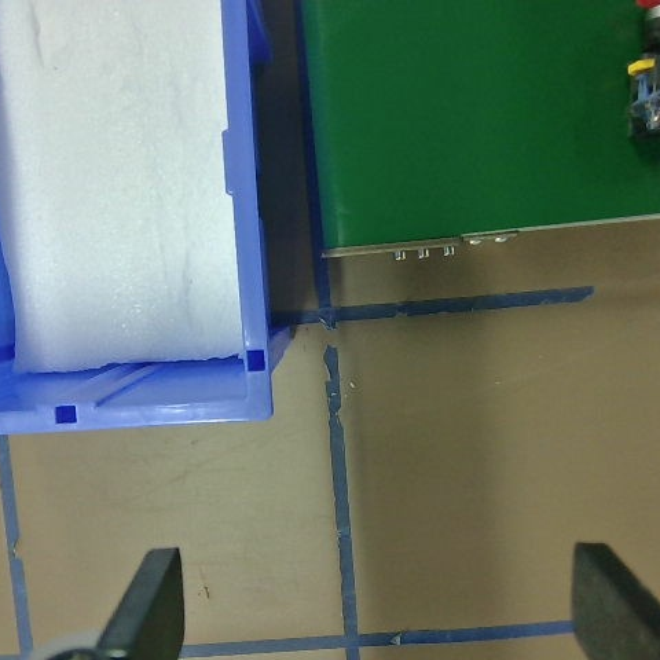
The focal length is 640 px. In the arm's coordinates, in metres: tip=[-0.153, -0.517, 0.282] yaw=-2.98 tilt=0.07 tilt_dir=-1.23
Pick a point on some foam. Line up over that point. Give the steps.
Foam: pixel (106, 99)
Where the gripper would land: (349, 396)
Error right in the picture ≈ -0.150 m
Error up in the picture ≈ 0.197 m
Picture right, in the arm's axes = (cos(yaw), sin(yaw)) = (cos(-2.98), sin(-2.98)) = (-0.987, -0.161)
Picture up, in the arm's axes = (-sin(yaw), cos(yaw)) = (0.161, -0.987)
Move = error right × picture right + error up × picture up = -0.150 × (-0.987, -0.161) + 0.197 × (0.161, -0.987) = (0.180, -0.170) m
Goal = tip + move = (-0.153, -0.517) + (0.180, -0.170) = (0.027, -0.687) m
Length of the move = √(0.180² + (-0.170)²) = 0.248 m
Already lined up (within 0.02 m)? 0.248 ≥ 0.02, so no
